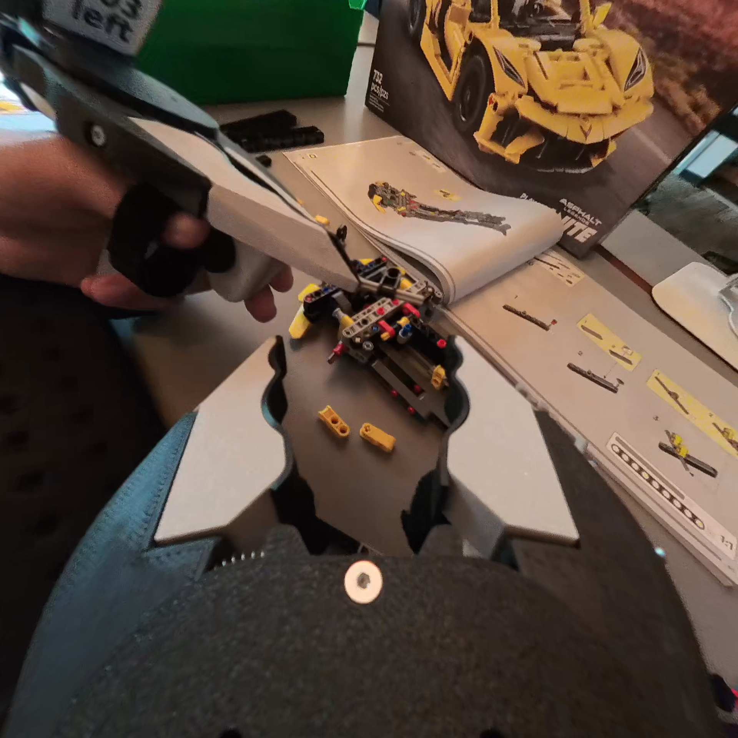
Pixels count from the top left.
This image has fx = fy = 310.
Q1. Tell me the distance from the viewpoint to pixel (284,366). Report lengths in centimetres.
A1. Depth: 13.1 cm.

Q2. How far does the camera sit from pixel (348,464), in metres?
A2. About 0.188 m from the camera.

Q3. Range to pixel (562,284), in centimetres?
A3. 32.2 cm or so.

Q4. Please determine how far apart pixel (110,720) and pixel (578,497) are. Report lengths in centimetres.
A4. Just about 8.3 cm.

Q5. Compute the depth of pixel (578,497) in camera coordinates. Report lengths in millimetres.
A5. Maybe 66 mm.

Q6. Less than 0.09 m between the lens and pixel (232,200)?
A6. No

